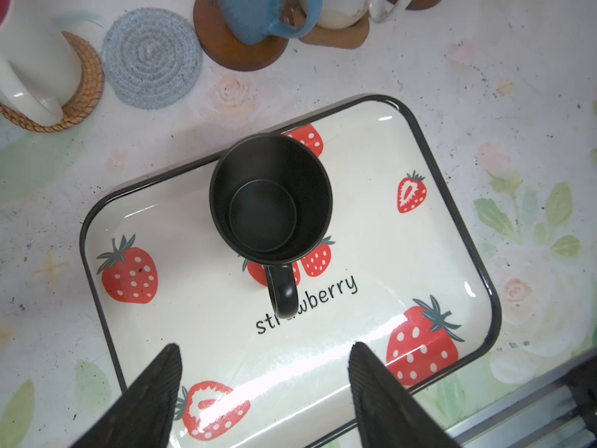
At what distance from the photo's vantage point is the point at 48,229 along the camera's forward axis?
0.703 ft

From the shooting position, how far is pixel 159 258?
22.9cm

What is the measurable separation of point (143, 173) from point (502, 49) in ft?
1.476

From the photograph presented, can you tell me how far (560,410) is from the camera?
11.78 inches

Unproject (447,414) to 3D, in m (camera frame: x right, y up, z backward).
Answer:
(0.144, -0.175, -0.275)

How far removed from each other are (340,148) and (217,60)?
0.161 meters

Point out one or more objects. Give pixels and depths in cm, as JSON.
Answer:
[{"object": "black cup", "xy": [271, 197], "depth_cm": 25.0}, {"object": "strawberry tray", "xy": [189, 318], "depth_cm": 23.0}]

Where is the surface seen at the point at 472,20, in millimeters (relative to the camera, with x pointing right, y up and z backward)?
(215, 238, -338)

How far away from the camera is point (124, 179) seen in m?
0.234

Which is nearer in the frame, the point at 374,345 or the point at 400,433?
the point at 400,433

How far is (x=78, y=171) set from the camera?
225 mm

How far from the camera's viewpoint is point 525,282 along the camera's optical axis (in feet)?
1.012

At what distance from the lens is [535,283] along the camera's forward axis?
31.1cm

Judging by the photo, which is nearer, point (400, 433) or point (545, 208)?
point (400, 433)

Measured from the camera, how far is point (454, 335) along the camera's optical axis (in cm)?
28.0

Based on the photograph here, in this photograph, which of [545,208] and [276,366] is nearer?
[276,366]

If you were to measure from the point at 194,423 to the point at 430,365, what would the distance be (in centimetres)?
22.8

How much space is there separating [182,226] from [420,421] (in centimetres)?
22.8
